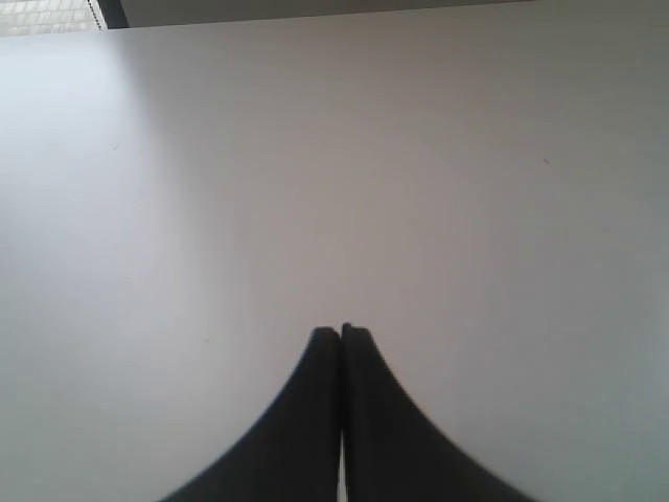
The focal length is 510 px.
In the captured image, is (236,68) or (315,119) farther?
(236,68)

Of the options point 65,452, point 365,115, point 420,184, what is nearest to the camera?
point 65,452

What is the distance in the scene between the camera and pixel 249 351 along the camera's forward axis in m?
0.28

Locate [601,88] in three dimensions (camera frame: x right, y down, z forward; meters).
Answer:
(0.251, -0.130, 0.485)

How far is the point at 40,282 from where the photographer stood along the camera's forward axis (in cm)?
33.8

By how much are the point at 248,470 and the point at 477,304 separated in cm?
24.9

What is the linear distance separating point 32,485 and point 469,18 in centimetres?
64.4

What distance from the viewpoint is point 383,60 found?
1.891 ft

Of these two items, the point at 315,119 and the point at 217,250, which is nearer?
the point at 217,250

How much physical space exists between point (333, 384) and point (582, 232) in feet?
0.96

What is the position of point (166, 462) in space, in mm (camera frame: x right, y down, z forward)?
(-76, 108, 238)

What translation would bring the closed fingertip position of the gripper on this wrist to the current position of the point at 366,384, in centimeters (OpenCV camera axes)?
(0.4, -0.5, -3.1)

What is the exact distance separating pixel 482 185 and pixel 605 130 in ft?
0.43

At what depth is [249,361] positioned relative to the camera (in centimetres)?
27.7

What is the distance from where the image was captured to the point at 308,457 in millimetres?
68

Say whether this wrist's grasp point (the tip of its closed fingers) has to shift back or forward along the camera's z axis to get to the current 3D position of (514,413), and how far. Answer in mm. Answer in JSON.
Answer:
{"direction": "forward", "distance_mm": 123}

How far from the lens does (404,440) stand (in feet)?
0.24

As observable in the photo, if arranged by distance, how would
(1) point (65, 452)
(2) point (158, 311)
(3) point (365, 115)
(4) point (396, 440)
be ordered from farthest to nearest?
1. (3) point (365, 115)
2. (2) point (158, 311)
3. (1) point (65, 452)
4. (4) point (396, 440)

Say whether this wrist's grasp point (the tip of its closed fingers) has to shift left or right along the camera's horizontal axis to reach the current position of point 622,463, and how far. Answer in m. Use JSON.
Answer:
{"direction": "right", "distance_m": 0.122}

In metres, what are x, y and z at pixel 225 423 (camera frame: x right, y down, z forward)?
(-0.052, 0.094, 0.251)

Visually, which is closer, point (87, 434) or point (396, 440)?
point (396, 440)

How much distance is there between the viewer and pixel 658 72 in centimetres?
50.0

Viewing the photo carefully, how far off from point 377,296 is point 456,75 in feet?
1.03

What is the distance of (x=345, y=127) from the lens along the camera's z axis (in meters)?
0.47

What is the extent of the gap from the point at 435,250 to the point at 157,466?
0.20 metres

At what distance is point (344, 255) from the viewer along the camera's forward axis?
335mm

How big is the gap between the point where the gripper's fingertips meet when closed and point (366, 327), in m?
0.17
